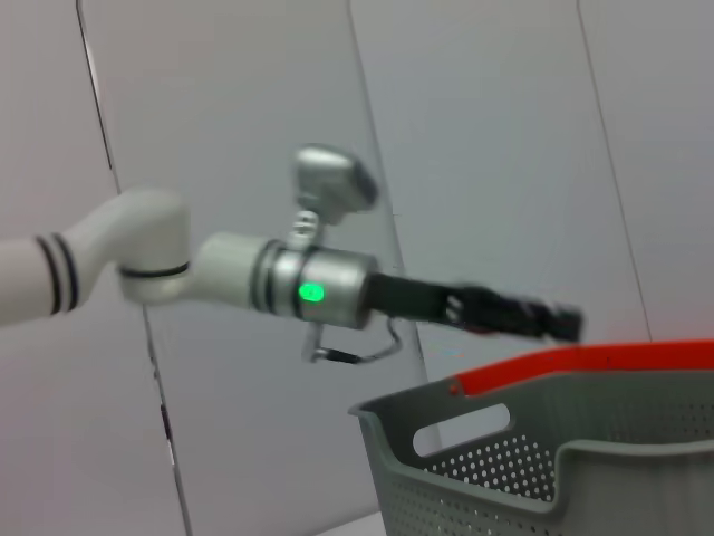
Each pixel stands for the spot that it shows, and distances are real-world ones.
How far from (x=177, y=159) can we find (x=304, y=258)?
1.421 ft

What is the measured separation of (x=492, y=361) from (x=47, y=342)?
20.99 inches

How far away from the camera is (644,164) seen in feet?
2.031

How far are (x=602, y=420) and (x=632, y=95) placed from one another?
1.002ft

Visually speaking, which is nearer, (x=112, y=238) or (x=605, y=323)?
(x=112, y=238)

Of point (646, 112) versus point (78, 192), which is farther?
point (78, 192)

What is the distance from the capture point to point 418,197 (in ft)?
3.016

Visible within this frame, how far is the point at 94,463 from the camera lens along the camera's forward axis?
802mm

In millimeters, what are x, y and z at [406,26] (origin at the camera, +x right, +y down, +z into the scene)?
(55, -318, 884)

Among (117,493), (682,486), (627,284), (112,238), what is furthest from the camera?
(117,493)

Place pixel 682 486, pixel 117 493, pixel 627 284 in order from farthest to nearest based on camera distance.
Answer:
pixel 117 493
pixel 627 284
pixel 682 486

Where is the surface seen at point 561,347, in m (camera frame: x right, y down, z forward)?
(0.202, 0.079, 0.693)

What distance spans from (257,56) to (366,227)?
0.278 metres

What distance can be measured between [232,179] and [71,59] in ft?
0.782

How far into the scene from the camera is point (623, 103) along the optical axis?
627mm

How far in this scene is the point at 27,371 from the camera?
0.784 m

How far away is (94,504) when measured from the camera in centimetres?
79.7

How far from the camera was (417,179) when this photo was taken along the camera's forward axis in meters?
0.915

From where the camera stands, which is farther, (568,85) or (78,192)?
(78,192)

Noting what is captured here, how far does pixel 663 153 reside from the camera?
0.599 m

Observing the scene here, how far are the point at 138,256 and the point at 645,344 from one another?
44.0 cm

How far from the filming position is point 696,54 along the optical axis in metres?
0.555

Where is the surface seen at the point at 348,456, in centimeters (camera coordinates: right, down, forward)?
(-2.1, 25.4, 92.6)
